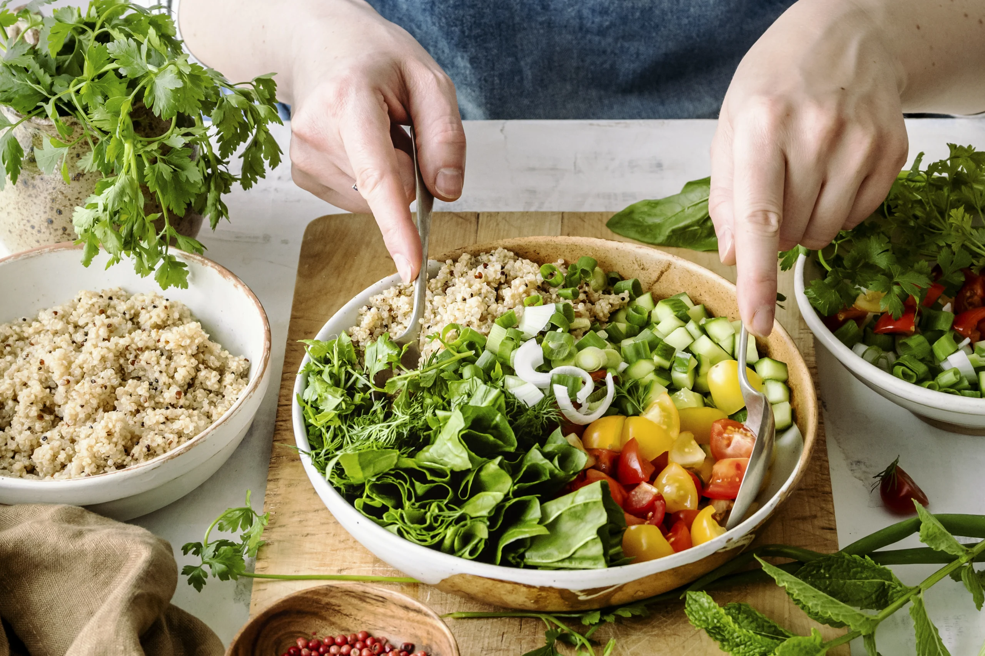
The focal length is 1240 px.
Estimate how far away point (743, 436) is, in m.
0.636
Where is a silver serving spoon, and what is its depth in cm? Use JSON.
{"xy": [423, 275], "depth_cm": 68.7}
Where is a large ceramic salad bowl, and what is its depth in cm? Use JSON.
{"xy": [600, 579], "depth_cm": 56.7}
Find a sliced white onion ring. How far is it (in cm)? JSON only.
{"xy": [575, 413], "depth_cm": 63.9}
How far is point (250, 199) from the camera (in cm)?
86.8
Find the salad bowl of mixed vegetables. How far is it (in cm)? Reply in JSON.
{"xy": [553, 427], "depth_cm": 63.8}
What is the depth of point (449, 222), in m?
0.834
